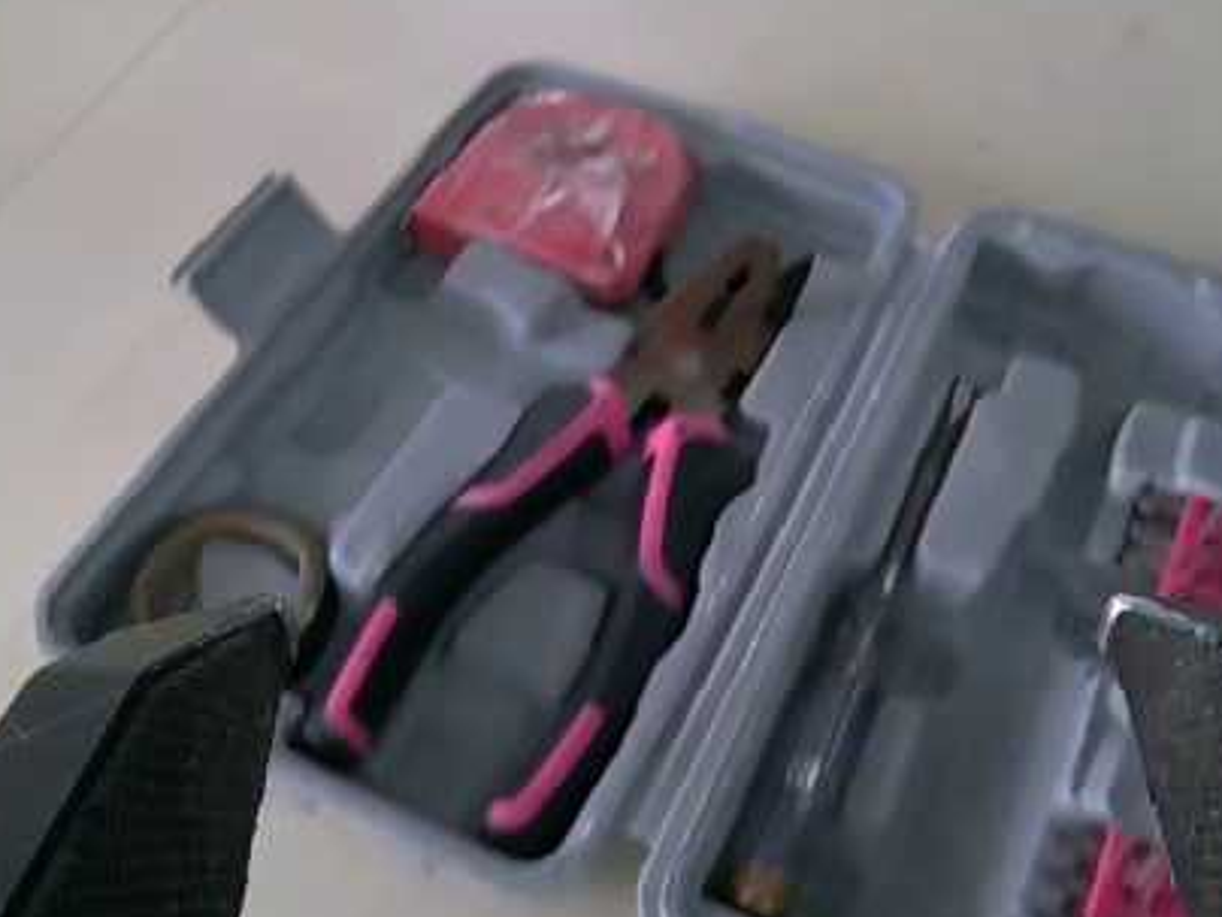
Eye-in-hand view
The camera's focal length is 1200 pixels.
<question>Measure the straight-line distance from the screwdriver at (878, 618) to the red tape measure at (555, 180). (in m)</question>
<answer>0.133 m</answer>
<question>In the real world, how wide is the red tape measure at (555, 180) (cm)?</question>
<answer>5.8 cm</answer>
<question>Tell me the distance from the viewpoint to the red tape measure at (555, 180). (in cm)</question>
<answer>29.1 cm</answer>
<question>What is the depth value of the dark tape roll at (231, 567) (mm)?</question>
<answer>246 mm</answer>
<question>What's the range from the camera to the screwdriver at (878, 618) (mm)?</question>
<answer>238 mm</answer>
